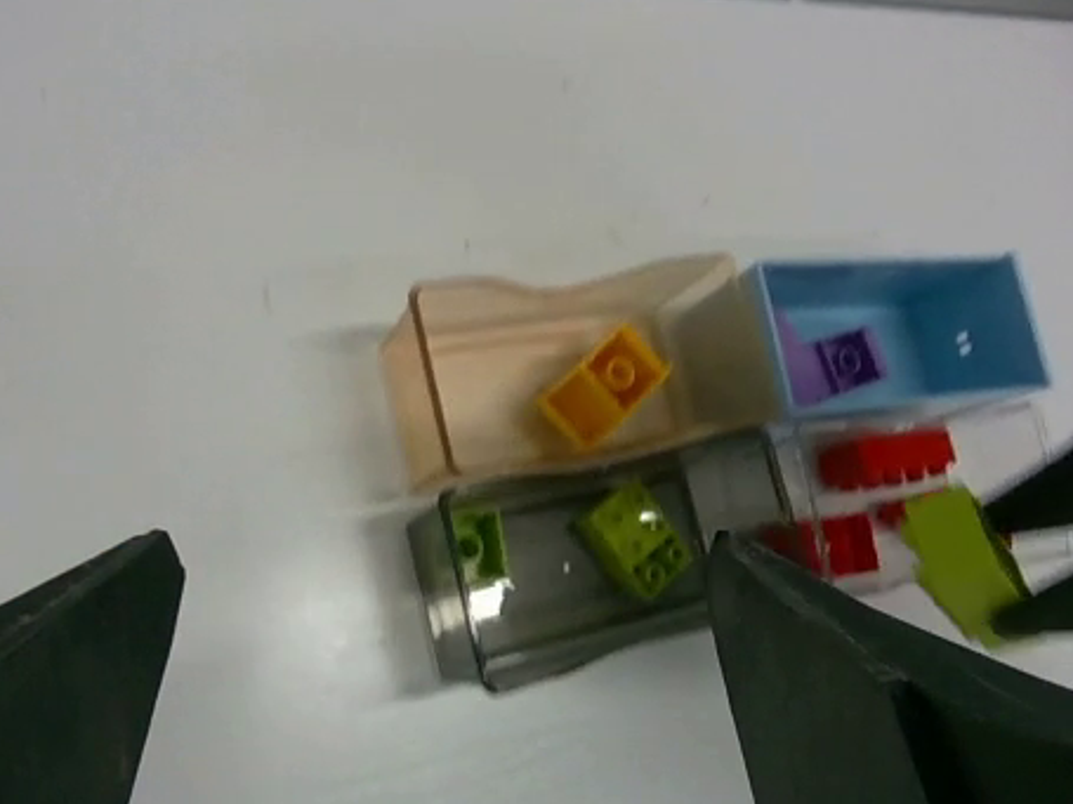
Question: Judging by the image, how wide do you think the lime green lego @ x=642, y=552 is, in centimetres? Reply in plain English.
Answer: Around 3.5cm across.

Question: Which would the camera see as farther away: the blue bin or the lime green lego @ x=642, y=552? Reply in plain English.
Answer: The blue bin.

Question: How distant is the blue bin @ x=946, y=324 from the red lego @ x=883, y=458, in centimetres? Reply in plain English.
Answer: roughly 10.5cm

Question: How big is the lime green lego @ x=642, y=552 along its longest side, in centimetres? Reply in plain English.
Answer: Best guess, 4.9cm.

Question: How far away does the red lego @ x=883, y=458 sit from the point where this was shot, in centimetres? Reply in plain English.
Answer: It's roughly 47.1cm from the lens.

